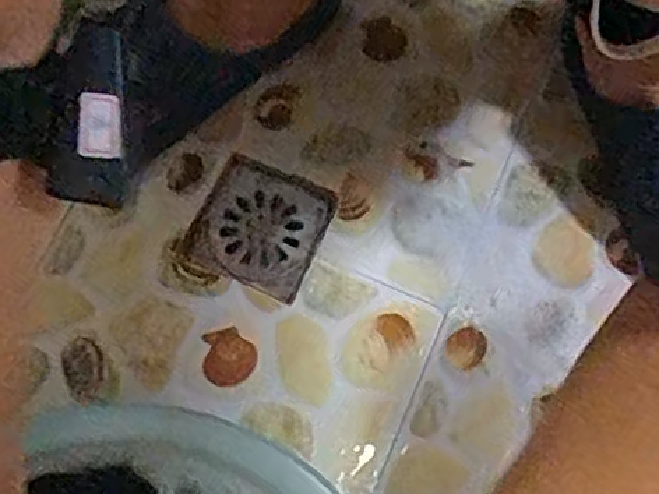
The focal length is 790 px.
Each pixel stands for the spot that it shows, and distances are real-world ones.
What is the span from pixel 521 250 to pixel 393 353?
5.11 inches

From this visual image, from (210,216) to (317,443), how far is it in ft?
0.65

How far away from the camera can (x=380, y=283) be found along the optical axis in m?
0.60

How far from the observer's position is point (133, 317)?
0.59m

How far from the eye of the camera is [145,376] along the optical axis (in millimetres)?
568

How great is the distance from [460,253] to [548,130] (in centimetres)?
13.1

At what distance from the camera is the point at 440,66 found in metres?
0.67

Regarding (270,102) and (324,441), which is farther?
(270,102)

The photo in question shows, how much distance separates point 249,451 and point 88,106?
9.28 inches

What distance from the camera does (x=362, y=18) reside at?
2.232ft

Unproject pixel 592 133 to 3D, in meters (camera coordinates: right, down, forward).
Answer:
(0.216, -0.093, 0.648)

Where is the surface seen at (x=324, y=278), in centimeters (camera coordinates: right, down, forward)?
(-0.4, 2.4, 60.0)

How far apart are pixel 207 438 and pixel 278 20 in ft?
1.11

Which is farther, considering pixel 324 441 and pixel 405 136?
pixel 405 136

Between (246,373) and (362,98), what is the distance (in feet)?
0.82

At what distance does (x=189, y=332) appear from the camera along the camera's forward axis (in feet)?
1.91

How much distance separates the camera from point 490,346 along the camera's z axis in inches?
22.95

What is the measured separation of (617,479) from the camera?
287 mm

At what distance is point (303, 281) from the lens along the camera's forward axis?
1.971 feet

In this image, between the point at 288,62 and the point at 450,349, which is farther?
the point at 288,62

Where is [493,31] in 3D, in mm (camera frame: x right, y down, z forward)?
(141, -185, 676)
